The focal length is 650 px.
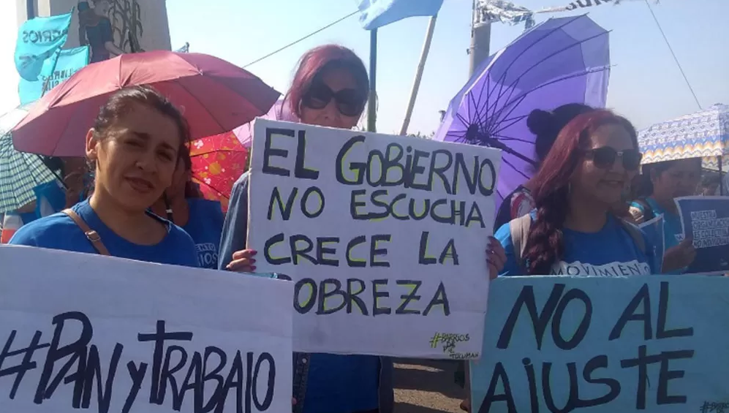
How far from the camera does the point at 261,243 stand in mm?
1787

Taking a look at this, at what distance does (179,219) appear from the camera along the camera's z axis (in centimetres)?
266

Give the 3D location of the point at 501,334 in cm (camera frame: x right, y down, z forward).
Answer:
(43, 40, 202)

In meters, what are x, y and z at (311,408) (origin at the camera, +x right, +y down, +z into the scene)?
(-0.17, 0.63, 1.99)

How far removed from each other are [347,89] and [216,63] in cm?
159

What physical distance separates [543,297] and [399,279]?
1.50 ft

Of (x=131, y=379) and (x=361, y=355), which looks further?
(x=361, y=355)

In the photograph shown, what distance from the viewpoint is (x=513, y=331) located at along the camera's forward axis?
6.63ft

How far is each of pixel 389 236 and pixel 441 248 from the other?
17 centimetres

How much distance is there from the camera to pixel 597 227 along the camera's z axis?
7.27ft

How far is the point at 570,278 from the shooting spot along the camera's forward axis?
79.1 inches

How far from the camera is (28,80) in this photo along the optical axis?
505cm

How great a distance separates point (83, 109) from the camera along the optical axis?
3.06 metres

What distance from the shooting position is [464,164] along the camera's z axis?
204cm

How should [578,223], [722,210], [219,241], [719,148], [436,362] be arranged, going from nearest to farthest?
[578,223] < [219,241] < [722,210] < [719,148] < [436,362]

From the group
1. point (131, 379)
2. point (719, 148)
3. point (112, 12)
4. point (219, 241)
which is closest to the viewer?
point (131, 379)

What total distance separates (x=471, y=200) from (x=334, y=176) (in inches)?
17.6

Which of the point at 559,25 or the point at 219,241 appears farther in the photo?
the point at 559,25

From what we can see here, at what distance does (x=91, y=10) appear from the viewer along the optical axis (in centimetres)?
917

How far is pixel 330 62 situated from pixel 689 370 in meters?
1.54

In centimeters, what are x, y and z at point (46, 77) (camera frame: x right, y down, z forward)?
(-236, -96, 475)

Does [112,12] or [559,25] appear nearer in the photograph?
[559,25]

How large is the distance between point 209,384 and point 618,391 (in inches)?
50.4
